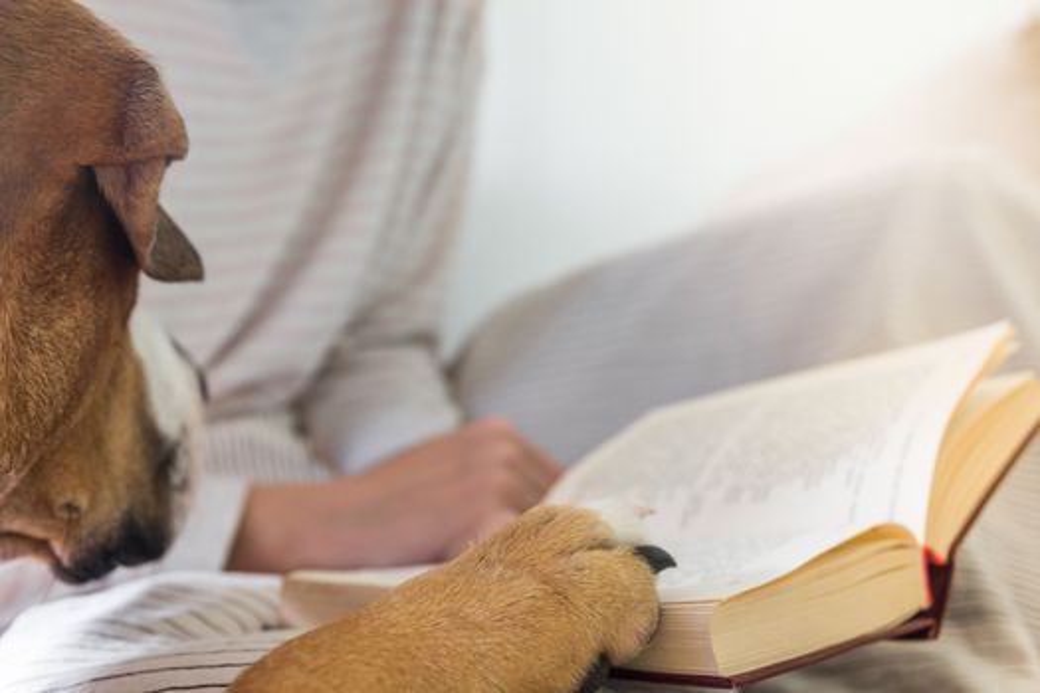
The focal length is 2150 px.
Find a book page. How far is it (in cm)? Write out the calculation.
Position in the image: (785, 462)
Edge pixels: (547, 501), (1007, 339)
Apparent size = sqrt((1007 - 547)**2 + (501 - 339)**2) = 488 px
Physical size ~ 15.0 cm
Distance from the camera = focal length * physical size / apparent size = 2150 * 15.0 / 488 = 66.1 cm
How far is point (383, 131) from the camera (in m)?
0.96
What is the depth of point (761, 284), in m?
0.90
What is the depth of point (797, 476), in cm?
65.0
